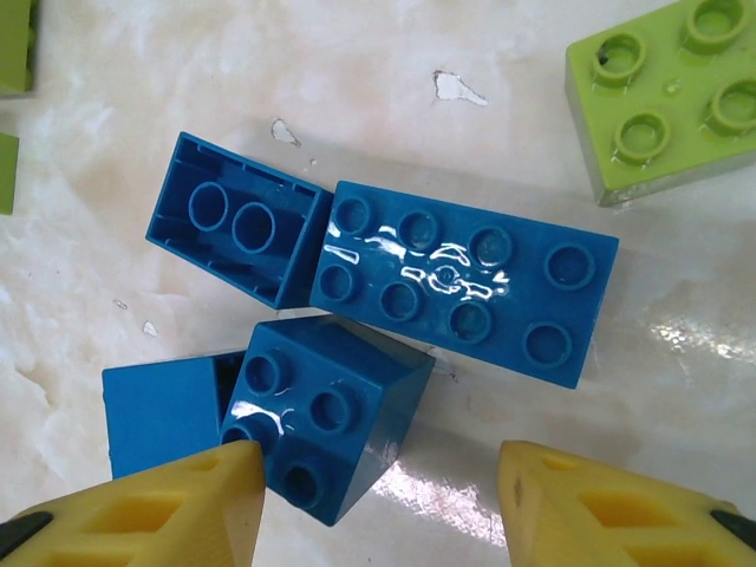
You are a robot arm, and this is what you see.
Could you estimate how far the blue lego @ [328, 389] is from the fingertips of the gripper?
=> About 0.7 in
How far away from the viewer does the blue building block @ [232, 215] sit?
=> About 4.8 in
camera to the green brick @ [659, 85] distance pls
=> About 3.4 in
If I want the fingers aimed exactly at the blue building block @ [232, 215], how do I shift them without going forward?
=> 1.5 in to the left and 1.4 in up
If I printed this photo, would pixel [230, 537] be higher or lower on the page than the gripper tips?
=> Lower
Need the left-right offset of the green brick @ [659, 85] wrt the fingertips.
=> 2.1 in to the right
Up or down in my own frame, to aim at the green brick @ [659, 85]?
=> Up
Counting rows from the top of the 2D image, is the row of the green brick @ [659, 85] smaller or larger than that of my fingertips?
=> Smaller
